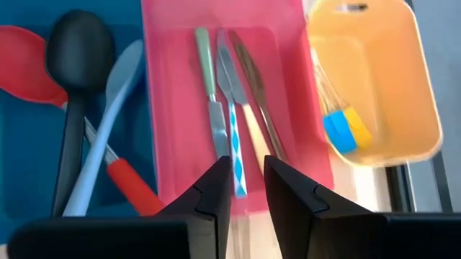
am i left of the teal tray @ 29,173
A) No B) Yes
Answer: A)
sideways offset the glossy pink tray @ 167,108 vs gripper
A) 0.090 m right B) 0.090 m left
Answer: B)
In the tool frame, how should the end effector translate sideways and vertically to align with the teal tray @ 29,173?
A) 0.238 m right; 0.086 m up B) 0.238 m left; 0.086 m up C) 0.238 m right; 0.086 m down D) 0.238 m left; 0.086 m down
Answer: D)
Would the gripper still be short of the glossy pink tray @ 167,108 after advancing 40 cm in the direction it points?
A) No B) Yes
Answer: A)
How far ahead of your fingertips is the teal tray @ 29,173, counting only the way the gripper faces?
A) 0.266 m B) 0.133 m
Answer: B)
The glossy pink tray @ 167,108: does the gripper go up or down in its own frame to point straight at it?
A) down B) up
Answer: A)
